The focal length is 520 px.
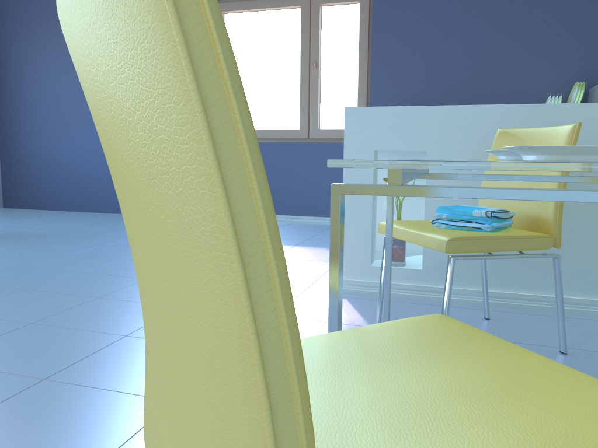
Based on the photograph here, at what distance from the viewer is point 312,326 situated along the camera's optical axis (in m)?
1.82

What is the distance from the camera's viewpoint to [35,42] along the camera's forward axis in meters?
5.22

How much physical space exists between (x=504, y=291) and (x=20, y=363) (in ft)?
5.67

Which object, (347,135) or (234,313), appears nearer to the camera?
(234,313)

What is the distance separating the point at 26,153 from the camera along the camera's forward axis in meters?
5.42

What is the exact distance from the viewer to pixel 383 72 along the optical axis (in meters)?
4.25

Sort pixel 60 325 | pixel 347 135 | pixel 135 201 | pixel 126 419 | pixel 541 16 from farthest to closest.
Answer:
1. pixel 541 16
2. pixel 347 135
3. pixel 60 325
4. pixel 126 419
5. pixel 135 201

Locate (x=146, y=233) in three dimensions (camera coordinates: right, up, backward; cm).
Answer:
(-9, -1, -29)

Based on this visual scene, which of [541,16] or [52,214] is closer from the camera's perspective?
[541,16]

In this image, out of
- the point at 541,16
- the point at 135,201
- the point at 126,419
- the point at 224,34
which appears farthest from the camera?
the point at 541,16

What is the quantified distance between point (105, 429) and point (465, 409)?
924mm

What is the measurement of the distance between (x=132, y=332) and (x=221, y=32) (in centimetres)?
169

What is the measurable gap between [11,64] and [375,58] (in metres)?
3.76

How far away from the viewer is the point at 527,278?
80.4 inches

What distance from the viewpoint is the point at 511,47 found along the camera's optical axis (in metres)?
3.94

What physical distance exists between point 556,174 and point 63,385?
1487 millimetres

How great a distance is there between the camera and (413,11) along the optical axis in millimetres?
4119

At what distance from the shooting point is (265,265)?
0.21 metres

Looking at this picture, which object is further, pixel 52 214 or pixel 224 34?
pixel 52 214

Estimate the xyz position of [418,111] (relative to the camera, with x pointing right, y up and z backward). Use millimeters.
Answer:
(482, 453, -2089)

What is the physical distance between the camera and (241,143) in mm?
198

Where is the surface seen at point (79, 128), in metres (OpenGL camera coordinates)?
(-2.20, 0.96, -5.19)

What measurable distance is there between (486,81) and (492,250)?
118 inches
